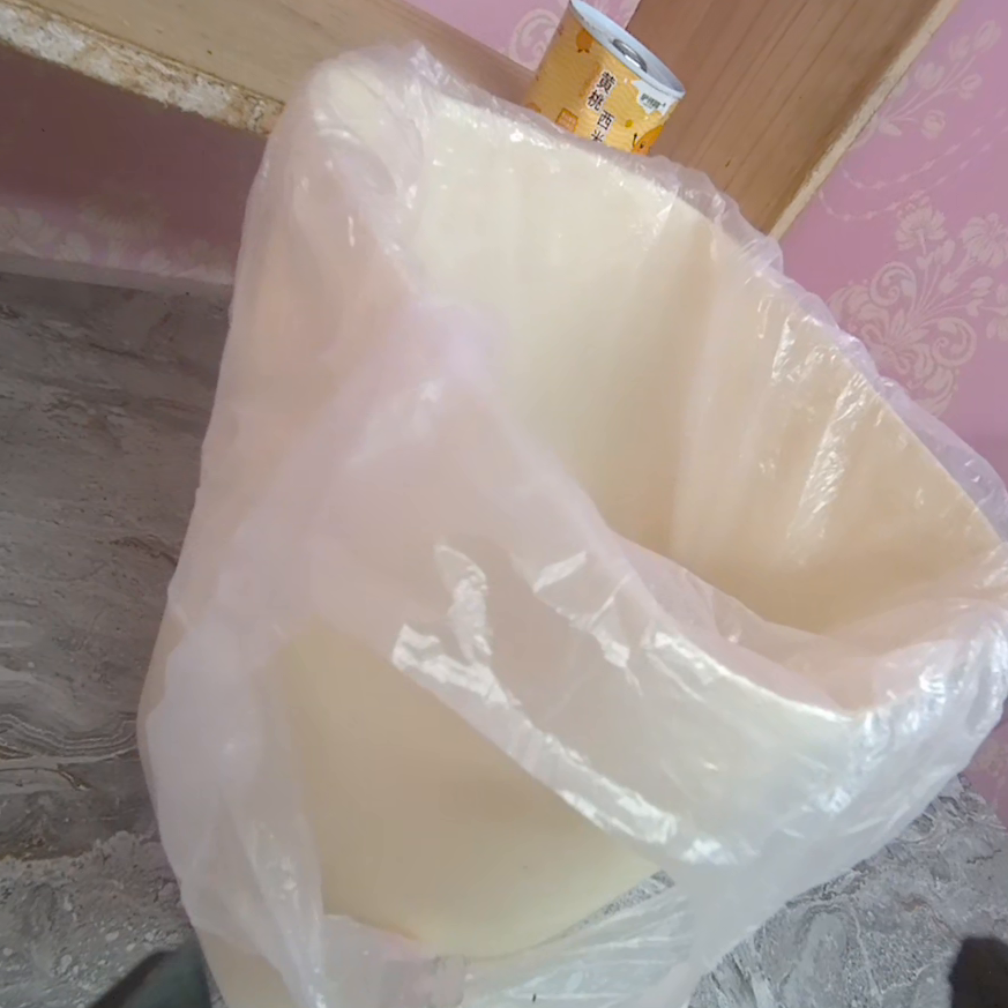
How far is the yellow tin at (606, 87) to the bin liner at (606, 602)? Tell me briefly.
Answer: roughly 13.9 inches
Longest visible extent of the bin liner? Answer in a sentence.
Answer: It's 10.7 inches long.
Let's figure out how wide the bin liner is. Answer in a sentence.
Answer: That'd be about 6.6 inches.
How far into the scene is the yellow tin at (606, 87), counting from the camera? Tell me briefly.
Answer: Roughly 15.5 inches.
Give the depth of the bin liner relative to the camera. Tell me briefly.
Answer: Around 4.8 inches.
